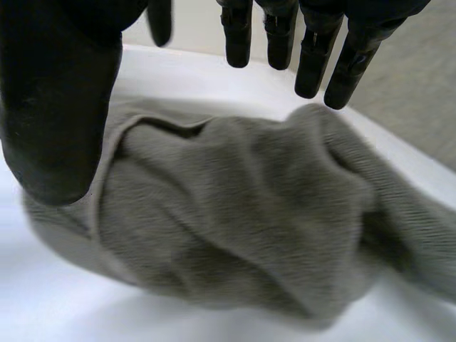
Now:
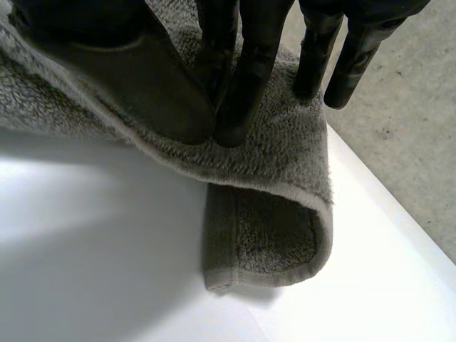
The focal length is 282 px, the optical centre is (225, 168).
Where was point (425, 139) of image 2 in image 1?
out of view
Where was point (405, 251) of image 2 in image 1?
out of view
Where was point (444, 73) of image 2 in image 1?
out of view
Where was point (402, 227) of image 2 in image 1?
out of view
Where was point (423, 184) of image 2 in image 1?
out of view
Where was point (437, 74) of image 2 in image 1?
out of view
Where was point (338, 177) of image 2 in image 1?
out of view
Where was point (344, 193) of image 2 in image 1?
out of view
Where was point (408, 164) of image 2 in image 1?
out of view
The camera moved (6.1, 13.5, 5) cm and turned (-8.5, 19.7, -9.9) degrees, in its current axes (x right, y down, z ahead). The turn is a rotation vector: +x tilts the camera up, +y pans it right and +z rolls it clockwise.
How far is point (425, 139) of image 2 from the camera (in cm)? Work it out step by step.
In image 1: out of view, so can't triangulate
Depth ≈ 54.5 cm
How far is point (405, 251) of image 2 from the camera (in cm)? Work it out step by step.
In image 1: out of view, so can't triangulate
Depth ≈ 40.2 cm
